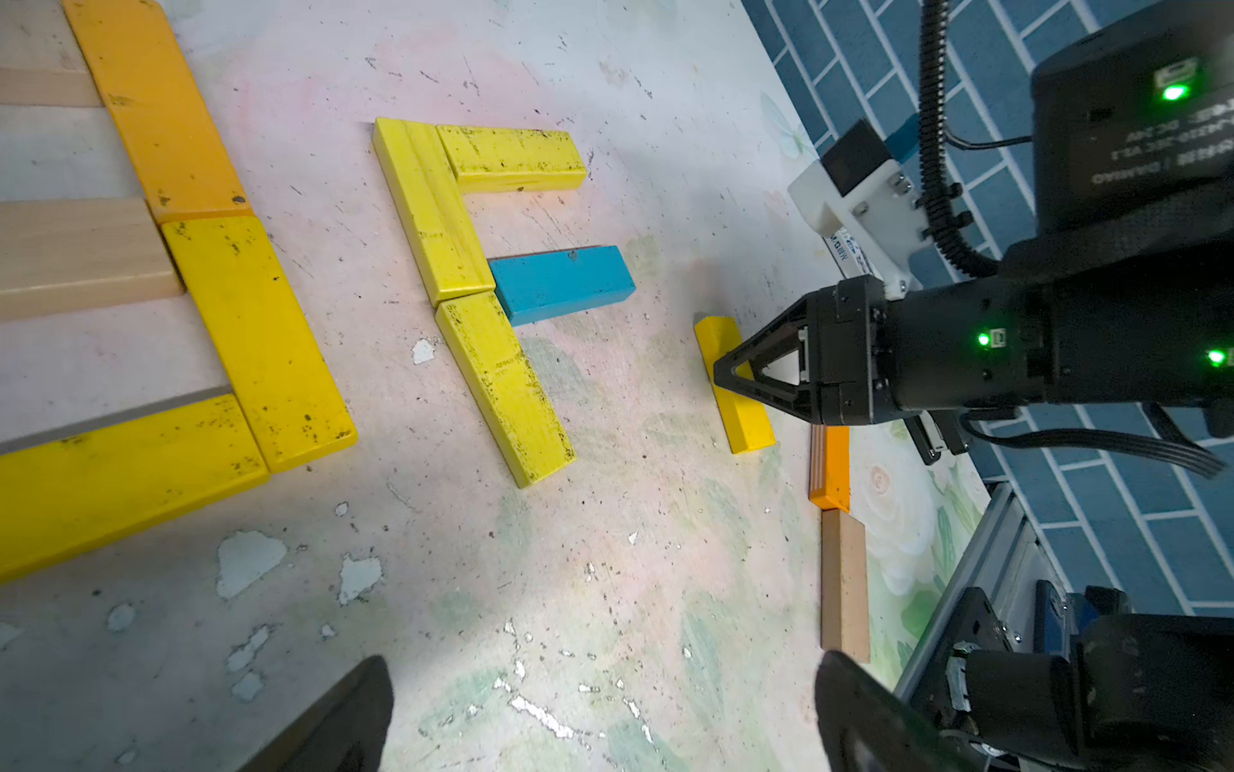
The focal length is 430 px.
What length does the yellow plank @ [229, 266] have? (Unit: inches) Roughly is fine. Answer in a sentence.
Along its longest axis, the yellow plank @ [229, 266] measures 4 in.
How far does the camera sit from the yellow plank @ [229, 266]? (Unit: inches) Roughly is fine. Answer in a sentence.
From the lens, the yellow plank @ [229, 266] is about 6 in away.
